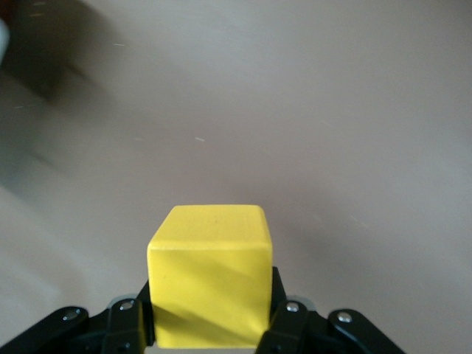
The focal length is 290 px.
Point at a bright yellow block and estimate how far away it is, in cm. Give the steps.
Position in the image: (210, 251)
Endpoints: (149, 276), (271, 276)
Size in pixels = 271 - 149 = 122 px
Physical size ≈ 5.0 cm
Distance = focal length * physical size / size in pixels = 290 * 5.0 / 122 = 11.9 cm
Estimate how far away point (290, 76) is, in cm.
40.5
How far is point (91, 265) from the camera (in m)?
0.534
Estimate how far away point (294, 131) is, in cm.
42.2
